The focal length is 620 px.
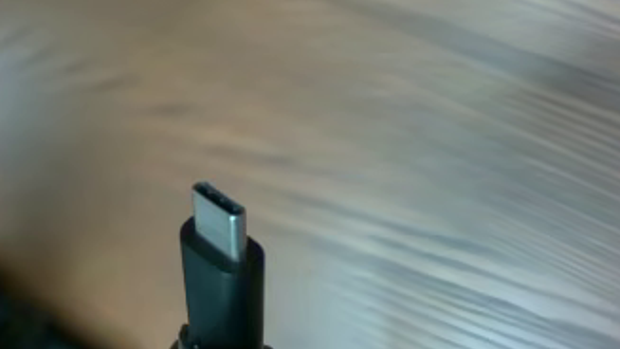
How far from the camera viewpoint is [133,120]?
36.9 cm

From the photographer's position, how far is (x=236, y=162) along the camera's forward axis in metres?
0.346

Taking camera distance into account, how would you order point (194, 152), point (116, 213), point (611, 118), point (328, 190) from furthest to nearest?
point (116, 213) → point (194, 152) → point (328, 190) → point (611, 118)

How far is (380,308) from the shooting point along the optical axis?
1.098 feet

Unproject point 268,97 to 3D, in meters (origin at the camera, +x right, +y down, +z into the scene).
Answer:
(-0.023, -0.041, 0.325)

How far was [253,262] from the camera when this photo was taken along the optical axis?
0.082 m

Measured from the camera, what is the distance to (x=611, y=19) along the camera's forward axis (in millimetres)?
252

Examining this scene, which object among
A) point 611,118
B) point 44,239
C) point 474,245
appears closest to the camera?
point 611,118

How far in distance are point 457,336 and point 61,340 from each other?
28.2 cm

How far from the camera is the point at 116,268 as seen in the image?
414 mm

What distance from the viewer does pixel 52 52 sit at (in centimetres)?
38.3

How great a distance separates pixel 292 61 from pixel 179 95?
0.076 metres

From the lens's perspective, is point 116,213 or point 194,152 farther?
point 116,213

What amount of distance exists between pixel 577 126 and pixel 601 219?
0.041m

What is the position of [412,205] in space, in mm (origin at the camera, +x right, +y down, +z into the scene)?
(49, 15, 310)

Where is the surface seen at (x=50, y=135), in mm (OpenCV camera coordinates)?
(-179, -27, 405)

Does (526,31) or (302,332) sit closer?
(526,31)

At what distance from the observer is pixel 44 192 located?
42.5 centimetres

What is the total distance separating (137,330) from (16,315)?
0.100 metres

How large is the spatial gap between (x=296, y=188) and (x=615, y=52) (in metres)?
0.160

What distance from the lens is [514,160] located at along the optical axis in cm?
28.4

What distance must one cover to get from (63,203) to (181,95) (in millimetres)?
139

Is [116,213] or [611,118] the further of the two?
[116,213]
